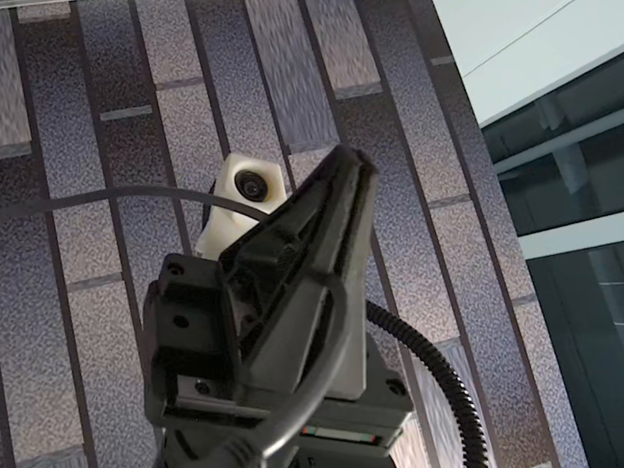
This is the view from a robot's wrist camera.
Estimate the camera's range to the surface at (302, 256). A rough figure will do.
~0.19 m.

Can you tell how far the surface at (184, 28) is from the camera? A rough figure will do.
~0.74 m.

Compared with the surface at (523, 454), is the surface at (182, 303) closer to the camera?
Yes.

